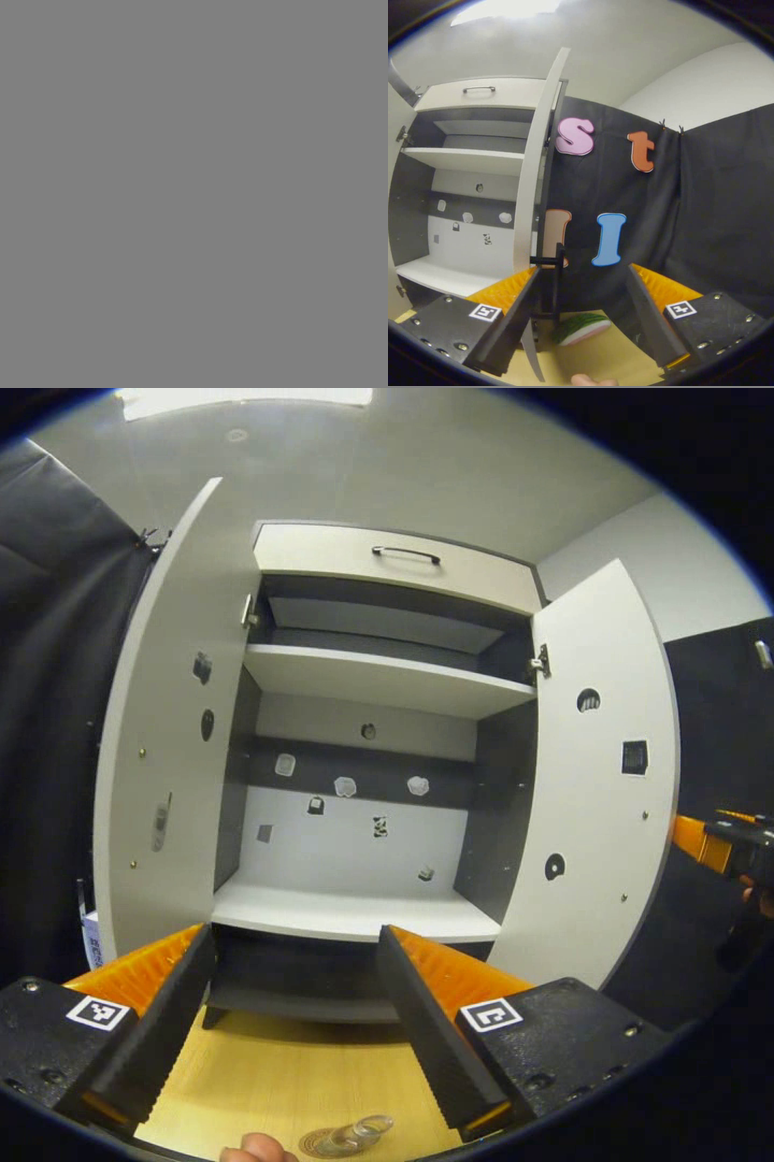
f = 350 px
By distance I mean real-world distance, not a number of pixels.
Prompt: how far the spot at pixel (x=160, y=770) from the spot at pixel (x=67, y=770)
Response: ~560 millimetres.

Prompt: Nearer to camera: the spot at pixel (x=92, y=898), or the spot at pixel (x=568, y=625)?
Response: The spot at pixel (x=568, y=625).

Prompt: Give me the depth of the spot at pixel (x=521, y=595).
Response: ~483 millimetres.

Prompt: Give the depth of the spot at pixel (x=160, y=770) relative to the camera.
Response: ~237 millimetres.

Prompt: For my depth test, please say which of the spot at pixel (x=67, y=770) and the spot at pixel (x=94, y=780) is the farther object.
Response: The spot at pixel (x=94, y=780).

